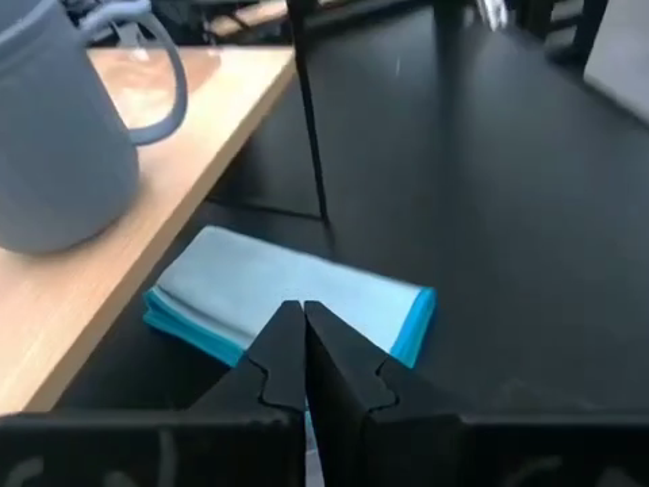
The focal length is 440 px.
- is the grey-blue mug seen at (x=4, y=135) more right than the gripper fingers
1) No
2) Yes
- 1)
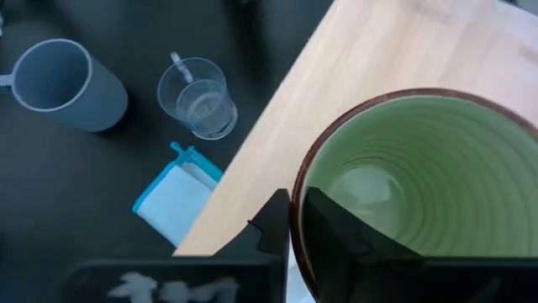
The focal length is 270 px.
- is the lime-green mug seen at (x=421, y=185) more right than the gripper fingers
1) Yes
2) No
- 1)
